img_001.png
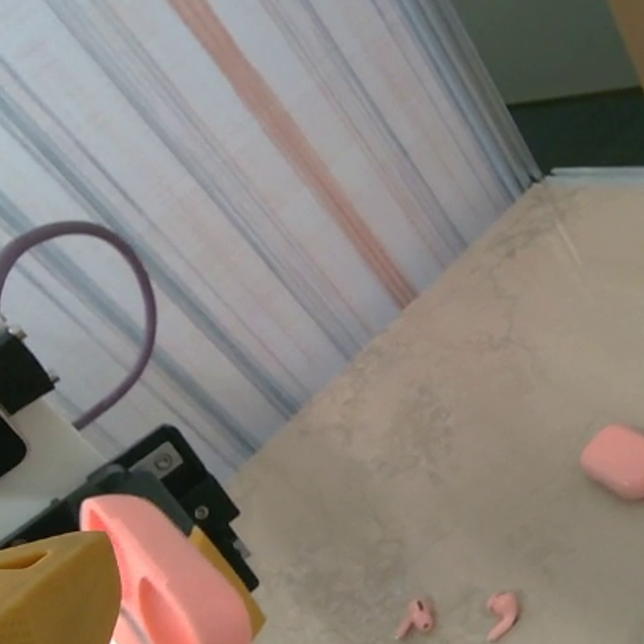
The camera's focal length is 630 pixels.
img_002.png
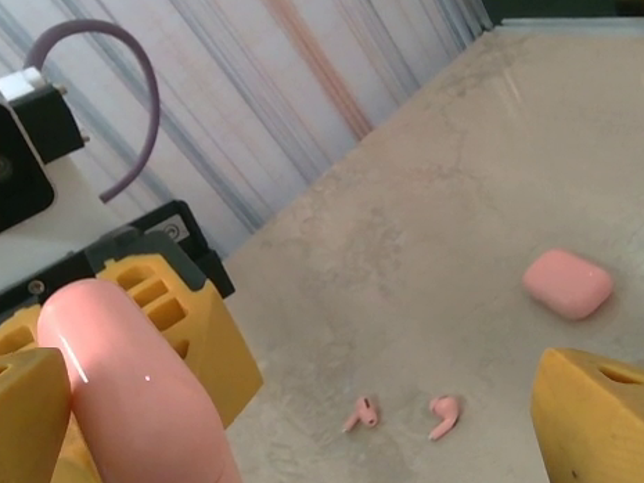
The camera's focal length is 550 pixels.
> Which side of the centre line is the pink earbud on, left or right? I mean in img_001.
right
